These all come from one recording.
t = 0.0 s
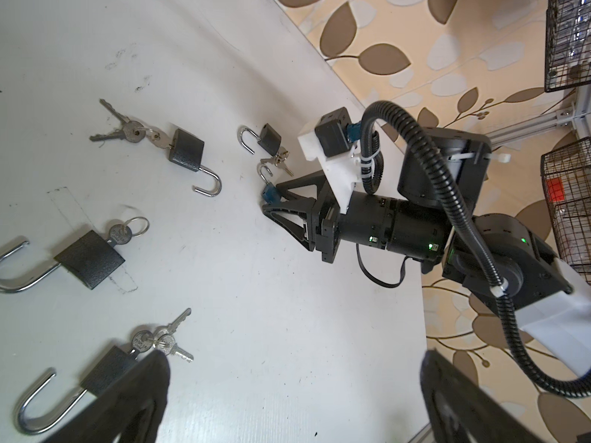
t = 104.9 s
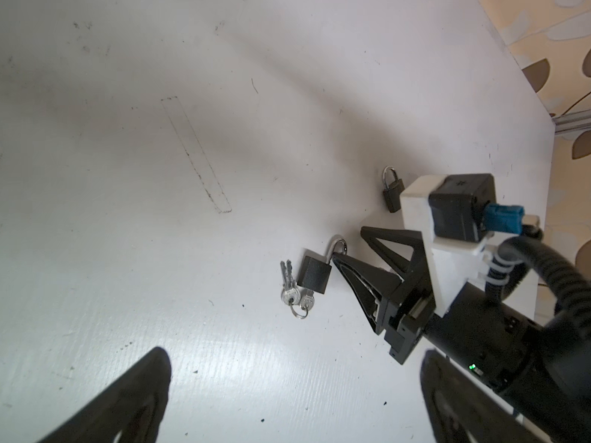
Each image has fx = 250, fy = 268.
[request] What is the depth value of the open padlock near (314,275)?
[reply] Roughly 25.0 cm.
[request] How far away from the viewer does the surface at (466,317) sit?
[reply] The depth is 18.3 cm.
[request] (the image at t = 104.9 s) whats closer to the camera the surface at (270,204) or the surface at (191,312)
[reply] The surface at (191,312) is nearer.
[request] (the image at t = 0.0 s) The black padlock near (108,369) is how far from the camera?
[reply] 18.2 cm, roughly.
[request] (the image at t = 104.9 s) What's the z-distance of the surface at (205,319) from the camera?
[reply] Somewhere near 20.2 cm.
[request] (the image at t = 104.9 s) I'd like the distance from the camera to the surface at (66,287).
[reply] Its depth is about 15.9 cm.
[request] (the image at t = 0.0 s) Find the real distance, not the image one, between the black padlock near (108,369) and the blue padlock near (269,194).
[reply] 22.5 cm
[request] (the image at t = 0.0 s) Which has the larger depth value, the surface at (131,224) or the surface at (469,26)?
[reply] It would be the surface at (469,26).
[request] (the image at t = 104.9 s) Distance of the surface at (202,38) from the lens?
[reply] Depth: 19.8 cm.
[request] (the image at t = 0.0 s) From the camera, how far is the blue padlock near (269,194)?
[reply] 33.1 cm from the camera.
